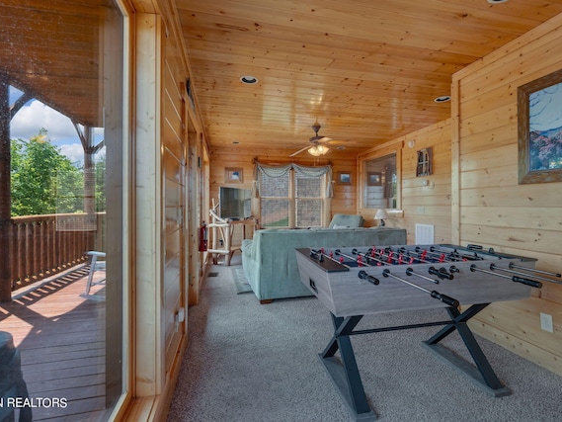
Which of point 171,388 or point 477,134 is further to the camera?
point 477,134

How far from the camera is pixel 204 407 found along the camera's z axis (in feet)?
5.36

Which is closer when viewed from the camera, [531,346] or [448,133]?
[531,346]

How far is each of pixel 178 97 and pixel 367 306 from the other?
194cm

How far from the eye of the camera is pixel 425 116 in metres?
4.20

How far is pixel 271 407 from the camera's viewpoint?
162 cm

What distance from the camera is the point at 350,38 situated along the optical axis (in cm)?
224

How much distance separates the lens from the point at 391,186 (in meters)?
5.98

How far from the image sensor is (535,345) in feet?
6.56

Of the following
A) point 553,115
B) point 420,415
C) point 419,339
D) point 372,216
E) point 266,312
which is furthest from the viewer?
point 372,216

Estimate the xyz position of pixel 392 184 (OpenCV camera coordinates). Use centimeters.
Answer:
(241, -57, 595)

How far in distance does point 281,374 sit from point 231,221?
3651 millimetres

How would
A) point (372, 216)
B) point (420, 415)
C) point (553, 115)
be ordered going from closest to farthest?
point (420, 415), point (553, 115), point (372, 216)

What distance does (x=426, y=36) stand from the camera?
2.18 metres

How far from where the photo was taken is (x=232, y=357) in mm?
2145

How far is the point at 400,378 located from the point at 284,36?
104 inches

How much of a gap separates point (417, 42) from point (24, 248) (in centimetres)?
276

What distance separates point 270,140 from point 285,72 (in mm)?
2972

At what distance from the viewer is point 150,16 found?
144 cm

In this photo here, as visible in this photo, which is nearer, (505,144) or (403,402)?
(403,402)

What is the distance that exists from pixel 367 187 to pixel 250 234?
10.0 ft

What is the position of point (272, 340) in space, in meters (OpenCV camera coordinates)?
(-0.07, 1.10, 2.39)

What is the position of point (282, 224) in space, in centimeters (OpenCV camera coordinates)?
(7, 34, 697)
